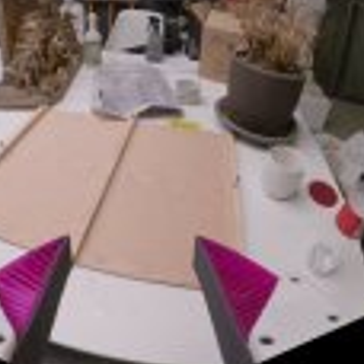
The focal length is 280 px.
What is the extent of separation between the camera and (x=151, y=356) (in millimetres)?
334

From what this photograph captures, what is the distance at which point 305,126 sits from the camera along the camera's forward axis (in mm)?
883

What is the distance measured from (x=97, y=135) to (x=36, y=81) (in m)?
0.31

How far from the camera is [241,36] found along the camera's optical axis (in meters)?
0.90

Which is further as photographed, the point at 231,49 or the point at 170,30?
the point at 170,30

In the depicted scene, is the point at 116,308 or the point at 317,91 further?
the point at 317,91

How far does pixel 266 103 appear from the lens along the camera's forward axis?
0.68m

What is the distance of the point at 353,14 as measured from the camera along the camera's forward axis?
2.38 metres

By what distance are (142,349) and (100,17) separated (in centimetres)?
277.4

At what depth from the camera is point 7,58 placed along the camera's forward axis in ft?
2.38

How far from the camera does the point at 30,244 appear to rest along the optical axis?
1.387 feet

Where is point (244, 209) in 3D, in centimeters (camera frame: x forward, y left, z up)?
(57.1, -13.0, -5.9)

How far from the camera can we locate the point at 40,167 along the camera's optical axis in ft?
1.85

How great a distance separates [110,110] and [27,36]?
0.42m

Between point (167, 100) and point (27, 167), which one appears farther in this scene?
point (167, 100)

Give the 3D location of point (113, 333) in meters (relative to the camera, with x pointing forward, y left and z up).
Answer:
(0.350, 0.087, -0.223)
